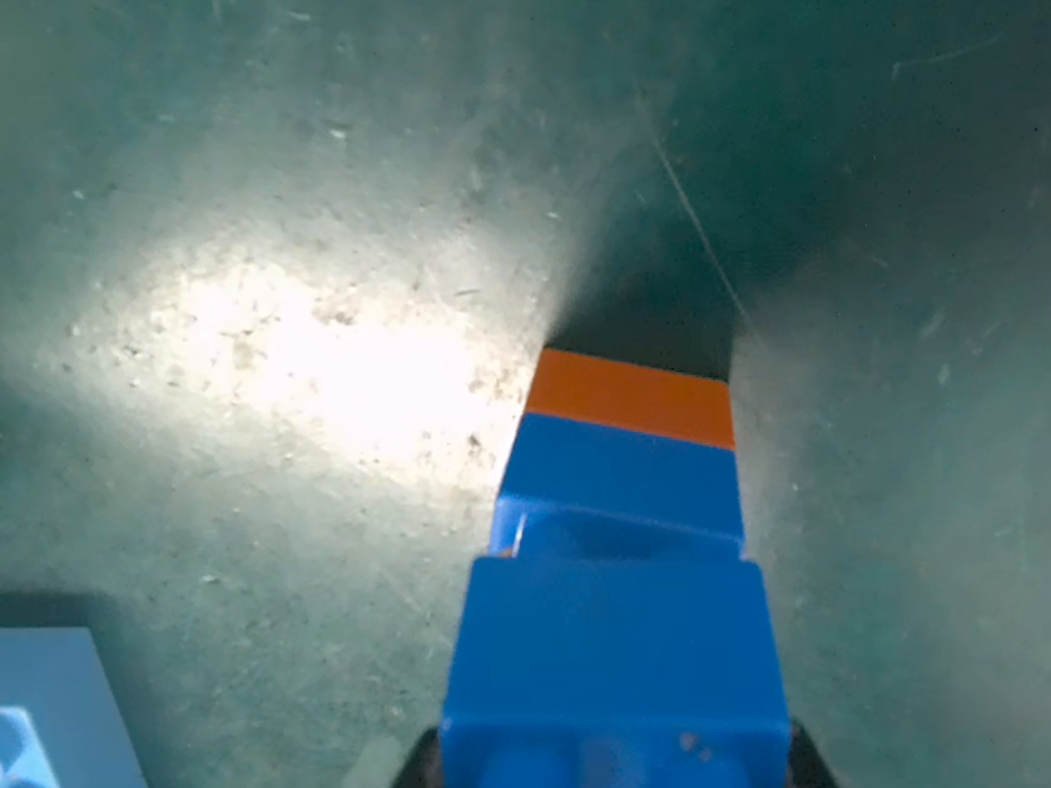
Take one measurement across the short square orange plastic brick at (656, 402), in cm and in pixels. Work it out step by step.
True size ≈ 3.2 cm
Edge pixels: (533, 380), (731, 416)
Apparent size = √((731 − 533)² + (416 − 380)²) = 201 px
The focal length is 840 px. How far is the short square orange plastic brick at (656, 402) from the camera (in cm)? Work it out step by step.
Depth = focal length × true size / apparent size = 840 × 3.2 / 201 = 13.4 cm
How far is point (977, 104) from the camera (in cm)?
12.4
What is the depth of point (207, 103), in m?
0.134
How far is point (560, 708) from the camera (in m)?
0.073
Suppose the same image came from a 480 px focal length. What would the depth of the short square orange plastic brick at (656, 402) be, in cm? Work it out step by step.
Depth = focal length × true size / apparent size = 480 × 3.2 / 201 = 7.6 cm
